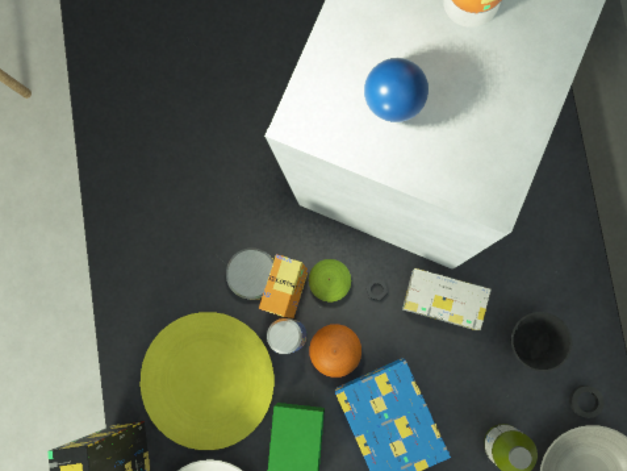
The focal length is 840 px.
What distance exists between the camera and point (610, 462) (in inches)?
52.89

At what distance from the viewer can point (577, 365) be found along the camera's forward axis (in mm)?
1367

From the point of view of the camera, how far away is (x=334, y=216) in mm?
1365

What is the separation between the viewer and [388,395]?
1.287 metres

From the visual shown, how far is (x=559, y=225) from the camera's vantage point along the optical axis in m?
1.392

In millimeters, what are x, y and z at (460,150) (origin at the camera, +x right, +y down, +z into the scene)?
(156, -90, 889)

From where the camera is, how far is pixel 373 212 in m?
1.128

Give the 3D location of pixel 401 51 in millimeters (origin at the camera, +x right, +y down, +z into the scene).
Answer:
(95, -199, 904)

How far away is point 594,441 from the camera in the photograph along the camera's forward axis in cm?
134.0

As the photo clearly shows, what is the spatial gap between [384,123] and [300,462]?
638 millimetres

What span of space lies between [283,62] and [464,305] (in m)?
0.518

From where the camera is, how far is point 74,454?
1099 mm
